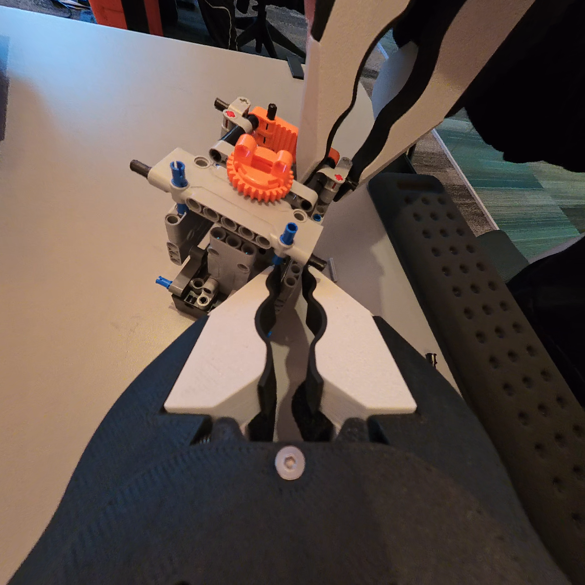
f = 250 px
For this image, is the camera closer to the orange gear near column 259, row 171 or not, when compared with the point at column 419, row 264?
yes
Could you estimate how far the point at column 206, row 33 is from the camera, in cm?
Approximately 159.6 cm.
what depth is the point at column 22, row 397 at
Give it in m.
The depth is 0.134 m.
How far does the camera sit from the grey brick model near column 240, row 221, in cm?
Estimated at 9.9 cm.
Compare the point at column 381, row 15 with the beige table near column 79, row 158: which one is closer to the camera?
Closer: the point at column 381, row 15
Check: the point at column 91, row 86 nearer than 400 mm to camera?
yes
